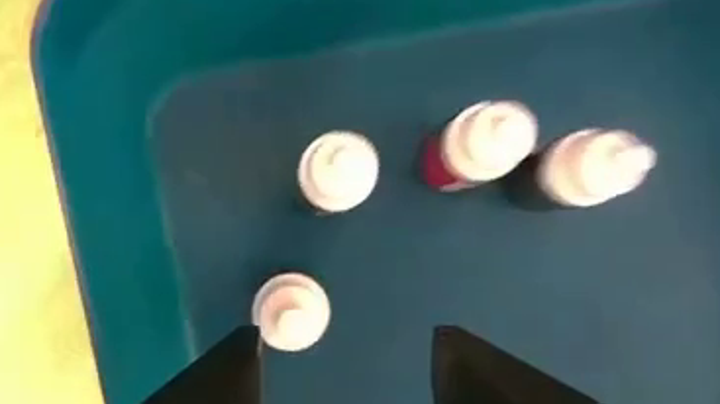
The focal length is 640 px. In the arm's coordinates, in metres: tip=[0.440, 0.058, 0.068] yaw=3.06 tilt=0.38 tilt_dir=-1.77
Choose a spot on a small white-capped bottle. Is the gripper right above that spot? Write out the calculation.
Small white-capped bottle: at (487, 140)
Spot straight below the gripper: (324, 322)
Error right in the picture ≈ 0.033 m
Error up in the picture ≈ 0.044 m
Picture right, in the arm's axes = (cos(yaw), sin(yaw)) = (cos(3.06), sin(3.06)) = (-0.997, 0.082)
Picture up, in the arm's axes = (-sin(yaw), cos(yaw)) = (-0.082, -0.997)
Move = error right × picture right + error up × picture up = 0.033 × (-0.997, 0.082) + 0.044 × (-0.082, -0.997) = (-0.037, -0.041) m
Target = tip + move = (0.440, 0.058) + (-0.037, -0.041) = (0.403, 0.017) m
Distance to move = √((-0.037)² + (-0.041)²) = 0.055 m
Lined up (within 0.02 m)? 0.055 ≥ 0.02, so no
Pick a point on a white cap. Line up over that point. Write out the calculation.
White cap: at (338, 165)
Spot straight below the gripper: (324, 322)
Error right in the picture ≈ 0.000 m
Error up in the picture ≈ 0.038 m
Picture right, in the arm's axes = (cos(yaw), sin(yaw)) = (cos(3.06), sin(3.06)) = (-0.997, 0.082)
Picture up, in the arm's axes = (-sin(yaw), cos(yaw)) = (-0.082, -0.997)
Move = error right × picture right + error up × picture up = 0.000 × (-0.997, 0.082) + 0.038 × (-0.082, -0.997) = (-0.003, -0.038) m
Target = tip + move = (0.440, 0.058) + (-0.003, -0.038) = (0.437, 0.020) m
Distance to move = √((-0.003)² + (-0.038)²) = 0.038 m
Lined up already (within 0.02 m)? 0.038 ≥ 0.02, so no
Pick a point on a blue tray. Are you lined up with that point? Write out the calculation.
Blue tray: at (719, 297)
Spot straight below the gripper: (324, 322)
Error right in the picture ≈ 0.119 m
Error up in the picture ≈ 0.007 m
Picture right, in the arm's axes = (cos(yaw), sin(yaw)) = (cos(3.06), sin(3.06)) = (-0.997, 0.082)
Picture up, in the arm's axes = (-sin(yaw), cos(yaw)) = (-0.082, -0.997)
Move = error right × picture right + error up × picture up = 0.119 × (-0.997, 0.082) + 0.007 × (-0.082, -0.997) = (-0.119, 0.003) m
Target = tip + move = (0.440, 0.058) + (-0.119, 0.003) = (0.321, 0.061) m
Distance to move = √((-0.119)² + 0.003²) = 0.119 m
Lined up (within 0.02 m)? 0.119 ≥ 0.02, so no
